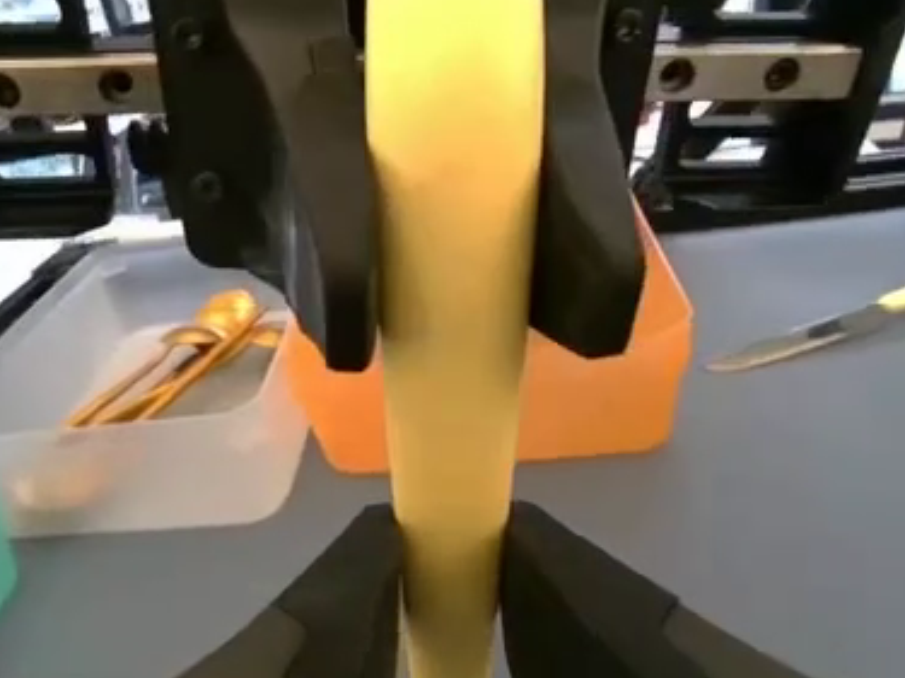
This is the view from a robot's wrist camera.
Q: Fingertips: closer than 7 centimetres to the pale yellow knife? Write 1 for yes and 0 for no.
A: 1
